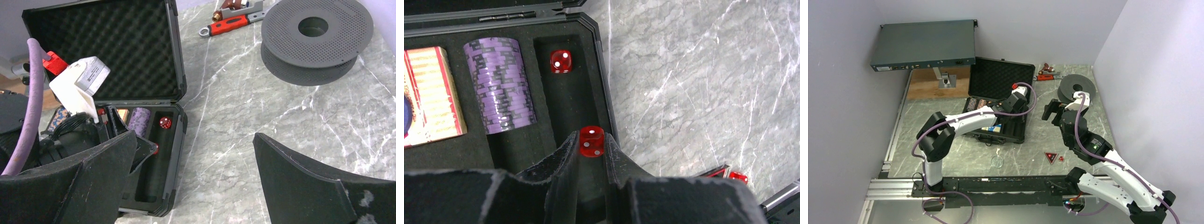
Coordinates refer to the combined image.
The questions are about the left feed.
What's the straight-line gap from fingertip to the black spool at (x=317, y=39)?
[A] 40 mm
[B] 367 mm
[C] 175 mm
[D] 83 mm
[B] 367 mm
